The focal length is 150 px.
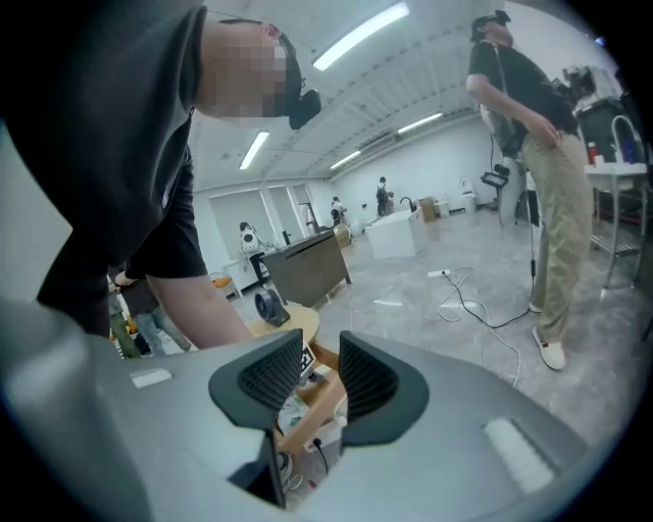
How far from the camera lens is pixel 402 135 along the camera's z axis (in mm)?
3427

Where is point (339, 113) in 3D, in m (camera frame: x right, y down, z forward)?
(0.246, -2.749, 2.329)

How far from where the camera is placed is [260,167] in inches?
138.52

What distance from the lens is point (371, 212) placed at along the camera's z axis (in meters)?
5.177

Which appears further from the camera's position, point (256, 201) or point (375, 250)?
point (256, 201)

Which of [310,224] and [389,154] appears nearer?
[389,154]

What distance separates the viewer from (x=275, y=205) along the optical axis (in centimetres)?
441.8

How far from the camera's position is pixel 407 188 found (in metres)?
4.155

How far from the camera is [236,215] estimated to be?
3543 mm

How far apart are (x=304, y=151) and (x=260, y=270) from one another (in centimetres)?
318.1

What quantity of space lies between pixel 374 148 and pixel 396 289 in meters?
4.409

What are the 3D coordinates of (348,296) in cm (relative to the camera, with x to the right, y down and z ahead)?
(24.6, 45.1, 168.2)

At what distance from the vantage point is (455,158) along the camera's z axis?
9.774 ft

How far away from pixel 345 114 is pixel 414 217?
2444 millimetres

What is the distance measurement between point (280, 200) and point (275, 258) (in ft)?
12.297

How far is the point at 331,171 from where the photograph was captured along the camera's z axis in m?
5.140

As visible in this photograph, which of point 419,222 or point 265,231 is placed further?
point 265,231
